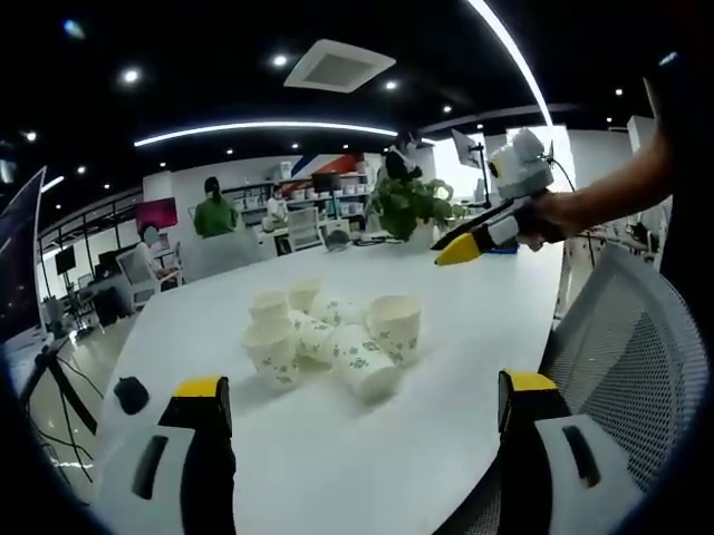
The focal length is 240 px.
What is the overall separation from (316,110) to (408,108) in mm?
1884

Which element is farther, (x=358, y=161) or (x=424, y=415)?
(x=358, y=161)

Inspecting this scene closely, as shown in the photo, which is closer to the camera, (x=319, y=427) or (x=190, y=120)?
(x=319, y=427)

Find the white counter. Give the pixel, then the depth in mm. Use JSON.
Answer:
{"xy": [469, 324], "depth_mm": 369}

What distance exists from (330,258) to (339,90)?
271.2 cm

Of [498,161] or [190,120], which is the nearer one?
[498,161]

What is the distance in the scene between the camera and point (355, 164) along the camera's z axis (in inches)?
263.31

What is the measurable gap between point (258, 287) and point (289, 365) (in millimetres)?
544

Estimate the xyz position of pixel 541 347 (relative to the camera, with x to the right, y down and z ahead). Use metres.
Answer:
(0.267, 0.120, 0.260)

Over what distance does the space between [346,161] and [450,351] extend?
7011 millimetres

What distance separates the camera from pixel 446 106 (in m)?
3.859

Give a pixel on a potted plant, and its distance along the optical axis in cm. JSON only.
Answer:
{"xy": [411, 203], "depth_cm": 84.3}

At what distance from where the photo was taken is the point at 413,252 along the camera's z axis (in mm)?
928

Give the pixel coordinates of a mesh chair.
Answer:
[630, 357]

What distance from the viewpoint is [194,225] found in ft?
6.654

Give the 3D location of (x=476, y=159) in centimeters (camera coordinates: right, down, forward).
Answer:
(120.9, -113.0, 208.9)

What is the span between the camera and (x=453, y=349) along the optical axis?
1.033ft

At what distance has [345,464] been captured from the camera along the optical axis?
0.162 meters

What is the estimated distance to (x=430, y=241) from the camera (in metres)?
0.943

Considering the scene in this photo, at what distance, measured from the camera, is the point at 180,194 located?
12.391 feet
